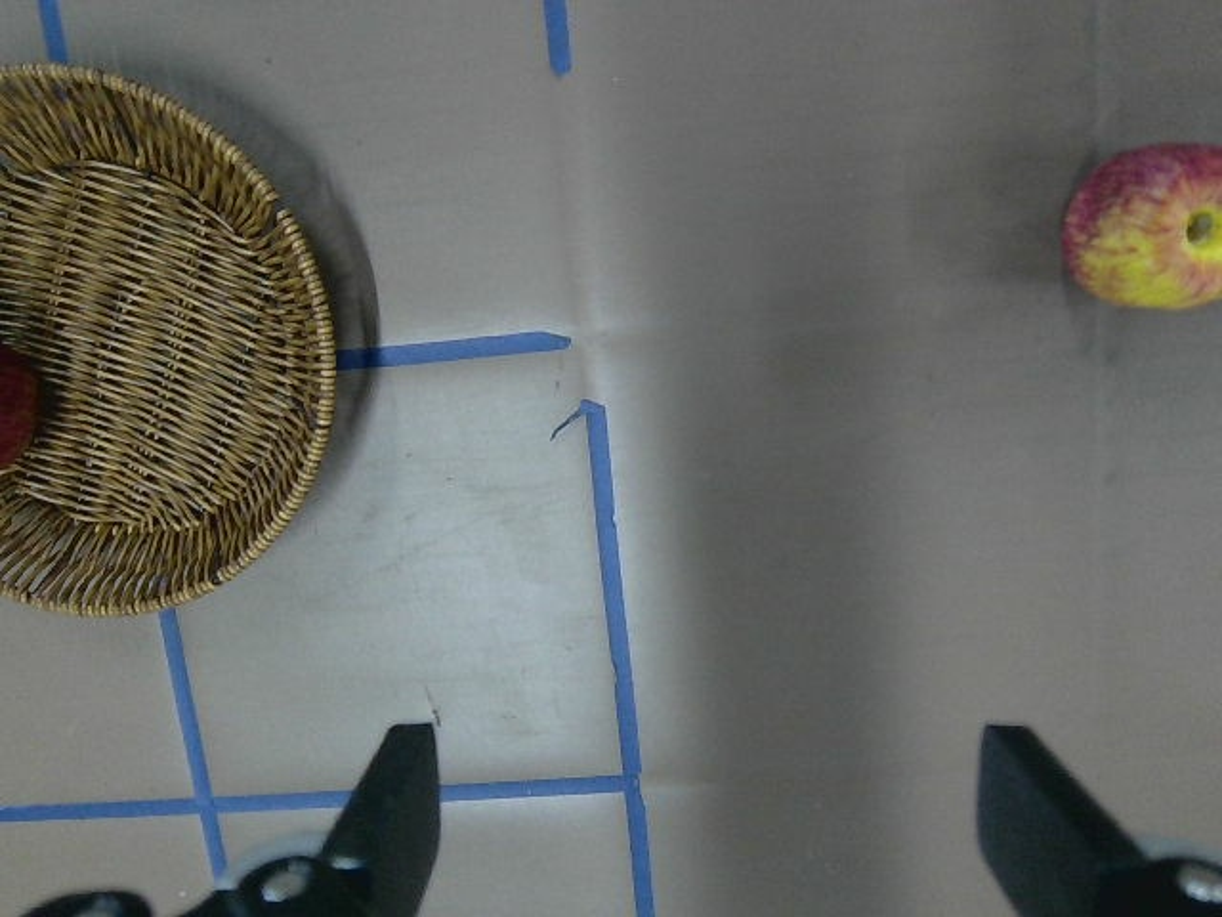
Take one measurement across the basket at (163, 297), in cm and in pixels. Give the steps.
Real size ≈ 22.5 cm
Opposite edges: (168, 100), (168, 606)
Size in the image = 606 − 100 = 506 px
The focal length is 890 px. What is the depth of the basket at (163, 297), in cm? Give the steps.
Distance = focal length × real size ÷ size in the image = 890 × 22.5 ÷ 506 = 39.6 cm
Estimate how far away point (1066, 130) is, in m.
0.39
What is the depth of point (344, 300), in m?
0.43
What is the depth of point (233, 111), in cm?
41.2
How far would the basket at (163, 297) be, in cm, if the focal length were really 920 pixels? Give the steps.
Distance = focal length × real size ÷ size in the image = 920 × 22.5 ÷ 506 = 40.9 cm
